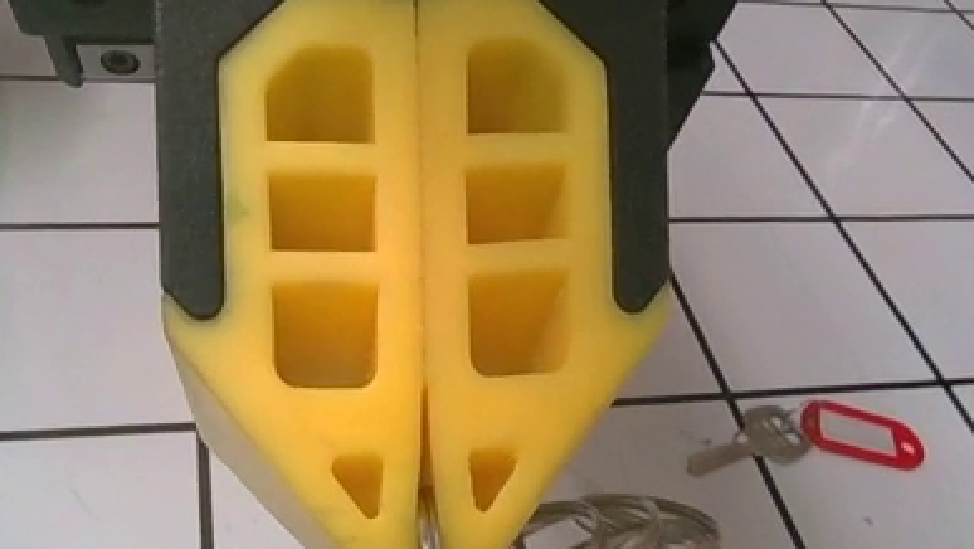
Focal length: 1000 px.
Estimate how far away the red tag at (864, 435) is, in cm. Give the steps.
True size ≈ 4.9 cm
Opposite edges: (800, 417), (923, 453)
Apparent size = √((923 - 800)² + (453 - 417)²) = 128 px
Depth = focal length × true size / apparent size = 1000 × 4.9 / 128 = 38.3 cm
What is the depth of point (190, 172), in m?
0.10
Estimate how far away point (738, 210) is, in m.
0.47
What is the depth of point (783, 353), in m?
0.41
